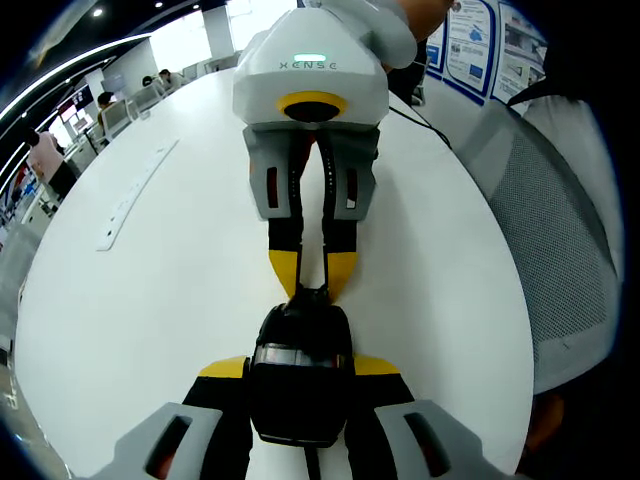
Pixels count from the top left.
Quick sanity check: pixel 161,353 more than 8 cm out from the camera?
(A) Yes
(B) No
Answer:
A
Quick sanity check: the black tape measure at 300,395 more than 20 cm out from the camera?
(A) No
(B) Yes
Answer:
A
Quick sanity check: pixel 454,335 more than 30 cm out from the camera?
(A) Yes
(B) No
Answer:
B
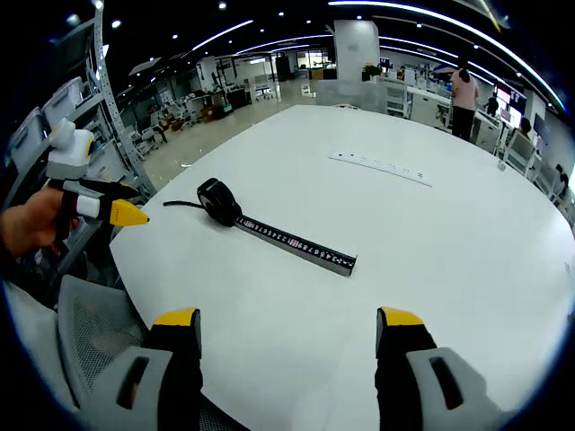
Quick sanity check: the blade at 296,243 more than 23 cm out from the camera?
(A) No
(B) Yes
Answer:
B
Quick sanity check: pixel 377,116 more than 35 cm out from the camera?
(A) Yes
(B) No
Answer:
A
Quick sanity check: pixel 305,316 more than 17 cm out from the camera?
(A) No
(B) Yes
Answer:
B
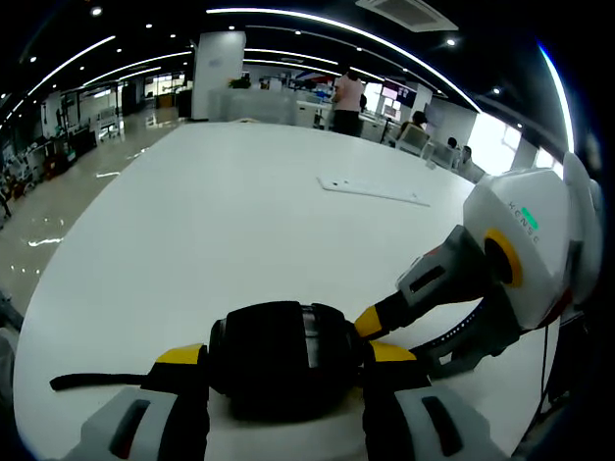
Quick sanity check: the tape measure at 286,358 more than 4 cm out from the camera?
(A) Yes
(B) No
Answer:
A
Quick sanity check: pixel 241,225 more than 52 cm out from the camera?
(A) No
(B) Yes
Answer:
A
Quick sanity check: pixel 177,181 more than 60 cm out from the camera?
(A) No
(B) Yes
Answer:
A
